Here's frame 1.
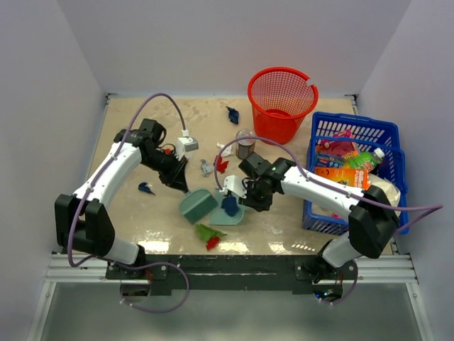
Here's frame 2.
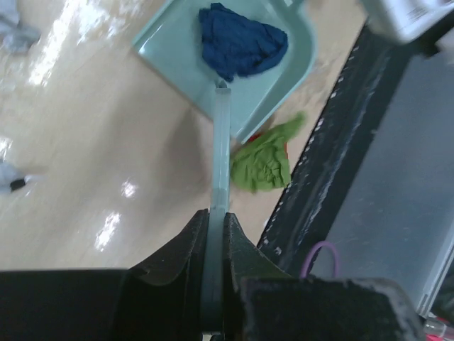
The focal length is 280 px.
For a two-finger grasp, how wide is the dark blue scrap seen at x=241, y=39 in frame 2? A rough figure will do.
8 centimetres

